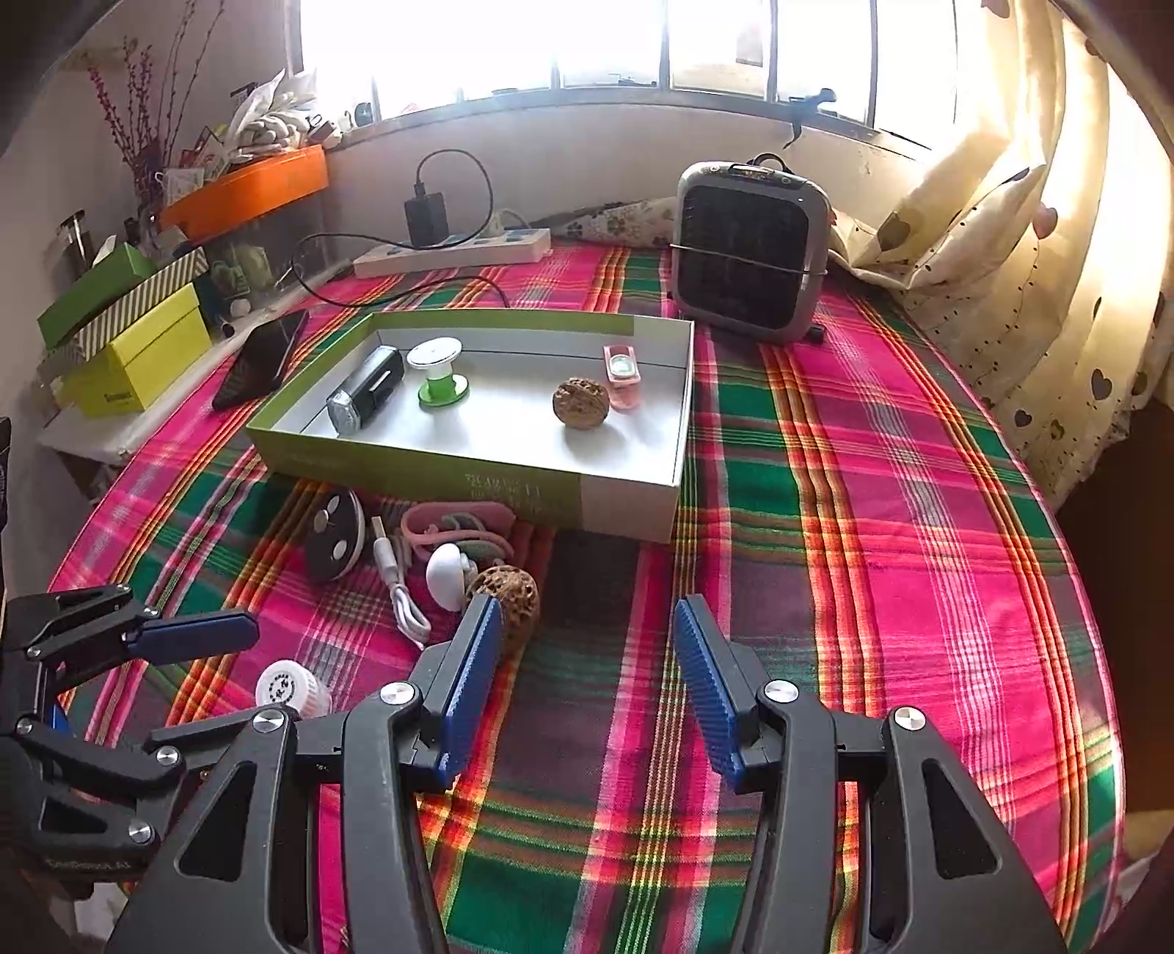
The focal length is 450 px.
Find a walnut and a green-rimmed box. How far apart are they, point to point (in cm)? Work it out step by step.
Walnut: at (580, 398), depth: about 23.1 cm
Green-rimmed box: at (499, 445), depth: about 23.9 cm
Offset across the image: about 5.0 cm
Depth offset = 23.9 - 23.1 = 0.8 cm
Distance = sqrt(offset across the image^2 + depth offset^2) = sqrt(5.0^2 + 0.8^2) = 5.1 cm
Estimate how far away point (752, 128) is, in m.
0.401
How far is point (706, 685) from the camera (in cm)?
8.8
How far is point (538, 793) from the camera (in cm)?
12.3
